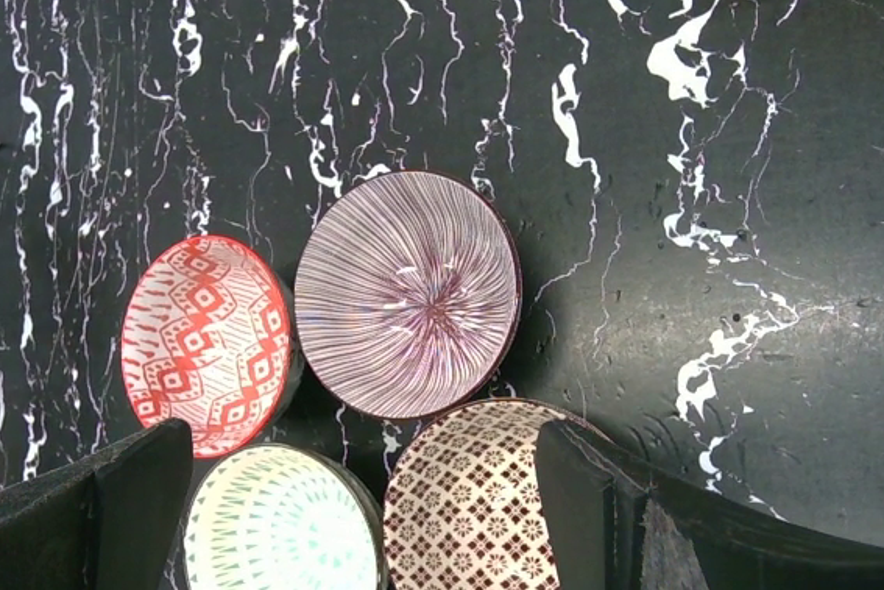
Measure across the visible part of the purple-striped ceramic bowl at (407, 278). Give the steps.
Physical span ≈ 11.1 cm
Opposite edges: (407, 172), (407, 417)
Span in the image = 417 − 172 = 245 px
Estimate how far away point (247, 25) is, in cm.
39.5
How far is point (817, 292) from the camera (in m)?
0.253
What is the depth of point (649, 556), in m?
0.091
